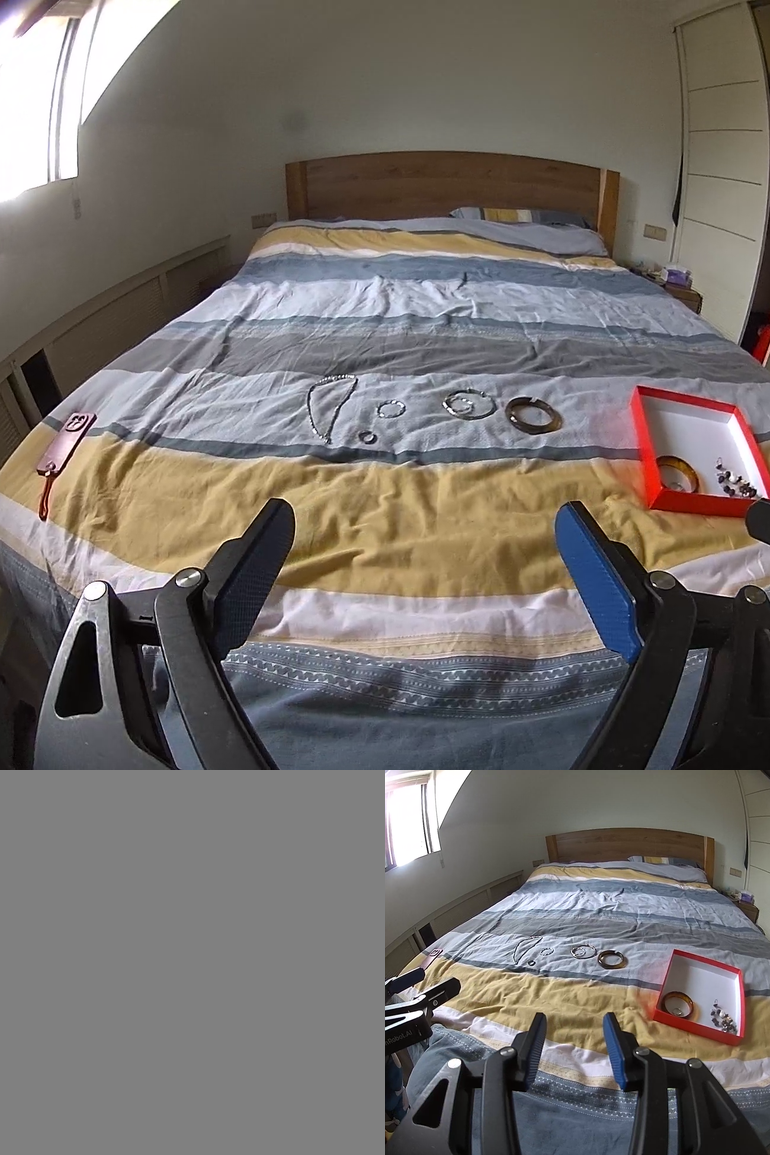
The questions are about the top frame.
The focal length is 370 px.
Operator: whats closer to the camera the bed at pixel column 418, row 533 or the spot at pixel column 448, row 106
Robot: bed at pixel column 418, row 533
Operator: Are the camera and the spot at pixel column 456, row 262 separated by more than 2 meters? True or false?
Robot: false
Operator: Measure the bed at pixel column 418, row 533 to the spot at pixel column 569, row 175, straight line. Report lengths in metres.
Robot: 2.03
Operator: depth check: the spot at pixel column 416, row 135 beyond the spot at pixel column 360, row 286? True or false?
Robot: true
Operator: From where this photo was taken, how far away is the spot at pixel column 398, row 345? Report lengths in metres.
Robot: 0.67
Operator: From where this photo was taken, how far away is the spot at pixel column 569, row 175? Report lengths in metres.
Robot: 1.57
